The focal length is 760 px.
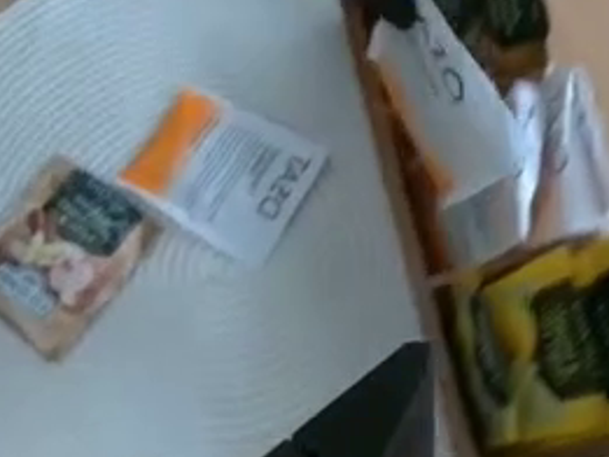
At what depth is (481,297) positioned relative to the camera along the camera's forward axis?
277mm

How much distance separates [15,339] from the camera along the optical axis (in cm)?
37.2

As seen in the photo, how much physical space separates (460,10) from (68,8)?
8.47 inches

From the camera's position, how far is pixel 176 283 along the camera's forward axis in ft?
1.201

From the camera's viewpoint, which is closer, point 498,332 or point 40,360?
point 498,332

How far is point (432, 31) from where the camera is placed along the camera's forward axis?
0.713 feet

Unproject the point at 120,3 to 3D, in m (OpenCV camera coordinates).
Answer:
(-0.092, -0.116, 0.419)

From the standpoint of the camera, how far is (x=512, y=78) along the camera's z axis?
0.993ft

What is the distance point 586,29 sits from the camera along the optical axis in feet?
1.213

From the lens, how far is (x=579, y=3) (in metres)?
0.375

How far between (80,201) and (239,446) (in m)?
0.139

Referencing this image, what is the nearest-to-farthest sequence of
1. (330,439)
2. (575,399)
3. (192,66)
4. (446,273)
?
(330,439) < (575,399) < (446,273) < (192,66)

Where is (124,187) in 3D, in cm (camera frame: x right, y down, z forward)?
(-8.2, -1.9, 38.3)

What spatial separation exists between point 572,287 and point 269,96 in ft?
0.622

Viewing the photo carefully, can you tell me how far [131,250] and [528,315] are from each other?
0.193 m

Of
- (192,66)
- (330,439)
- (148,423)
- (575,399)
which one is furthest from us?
(192,66)

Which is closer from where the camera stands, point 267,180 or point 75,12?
point 267,180

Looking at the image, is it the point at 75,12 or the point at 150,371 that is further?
the point at 75,12

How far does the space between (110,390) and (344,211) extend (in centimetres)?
13.1

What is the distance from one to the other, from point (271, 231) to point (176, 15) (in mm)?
131

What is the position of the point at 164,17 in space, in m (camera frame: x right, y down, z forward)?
(-0.069, -0.108, 0.413)

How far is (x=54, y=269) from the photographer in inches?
14.82

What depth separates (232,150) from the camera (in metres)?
0.378
